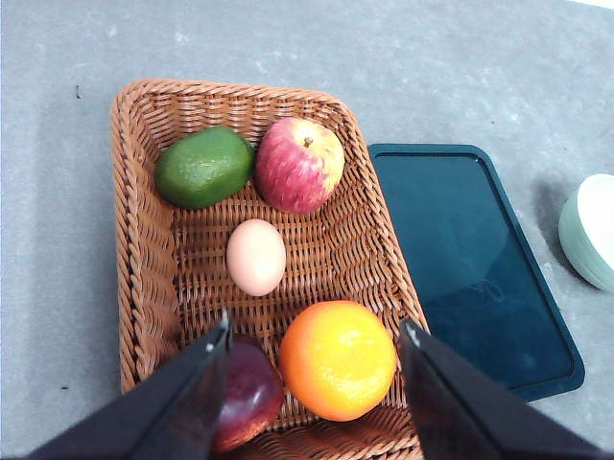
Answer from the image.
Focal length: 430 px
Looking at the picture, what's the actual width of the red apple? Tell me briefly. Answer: In reality, the red apple is 2.7 in wide.
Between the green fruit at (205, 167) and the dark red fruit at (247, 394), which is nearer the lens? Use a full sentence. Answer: When the dark red fruit at (247, 394) and the green fruit at (205, 167) are compared by distance to the camera, the closer is the dark red fruit.
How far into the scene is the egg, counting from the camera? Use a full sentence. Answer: From where the picture was taken, the egg is about 12.3 in away.
